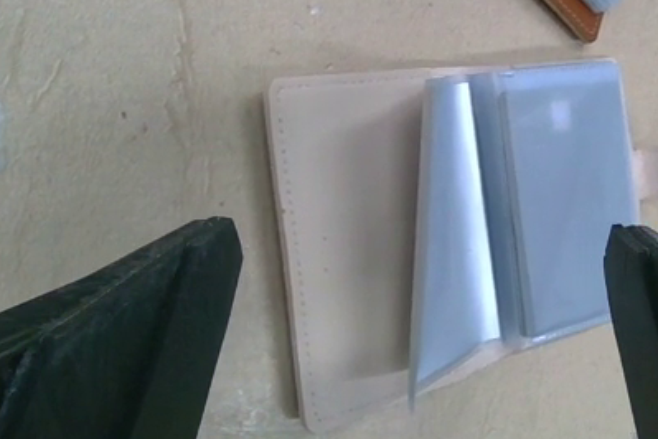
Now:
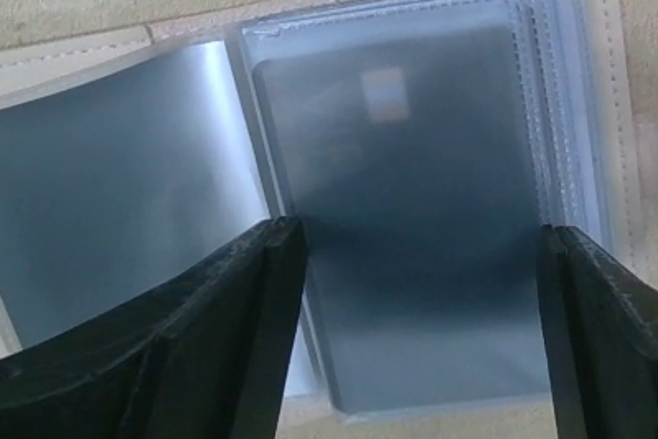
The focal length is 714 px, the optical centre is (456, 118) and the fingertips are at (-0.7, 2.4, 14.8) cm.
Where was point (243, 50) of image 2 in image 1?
[490, 84]
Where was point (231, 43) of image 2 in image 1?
[477, 82]
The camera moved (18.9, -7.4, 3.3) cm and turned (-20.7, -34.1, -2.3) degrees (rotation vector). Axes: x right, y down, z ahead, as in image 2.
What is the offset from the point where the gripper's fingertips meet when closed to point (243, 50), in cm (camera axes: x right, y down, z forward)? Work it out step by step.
In image 1: (490, 84)
Lens distortion: small
With the camera's turn undone = (490, 84) rotated by (20.7, 34.1, 2.3) degrees = (1038, -236)
Disparity in x = 1038 - 243 = 795 px
Pixels from centre = 1038 - 456 = 582 px
Depth = (focal length * move right - pixels from centre * move ahead) / disparity = (714 * 18.9 - 582 * 3.3) / 795 = (13494.6 - 1920.6) / 795 = 11574 / 795 = 14.6 cm
Right of the camera = (x - centre x) * depth / focal length = (243 - 456) * 14.6 / 714 = -4.4 cm
Down from the camera = (y - centre y) * depth / focal length = (50 - 118) * 14.6 / 714 = -1.4 cm
From the fingertips = (right, down, depth) - fingertips = (-4.4, -1.4, 14.6) - (-0.7, 2.4, 14.8) = (-3.7, -3.8, -0.2) cm
Would closing now pinch that exact spot? no
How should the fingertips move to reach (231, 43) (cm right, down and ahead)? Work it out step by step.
In image 1: (477, 82)
Lens distortion: small
With the camera's turn undone = (477, 82) rotated by (20.7, 34.1, 2.3) degrees = (1016, -236)
Disparity in x = 1016 - 231 = 785 px
Pixels from centre = 1016 - 456 = 560 px
Depth = (focal length * move right - pixels from centre * move ahead) / disparity = (714 * 18.9 - 560 * 3.3) / 785 = (13494.6 - 1848) / 785 = 11646.6 / 785 = 14.8 cm
Right of the camera = (x - centre x) * depth / focal length = (231 - 456) * 14.8 / 714 = -4.7 cm
Down from the camera = (y - centre y) * depth / focal length = (43 - 118) * 14.8 / 714 = -1.6 cm
From the fingertips = (right, down, depth) - fingertips = (-4.7, -1.6, 14.8) - (-0.7, 2.4, 14.8) = (-4.0, -4.0, 0.0) cm
Would closing now pinch that exact spot? no
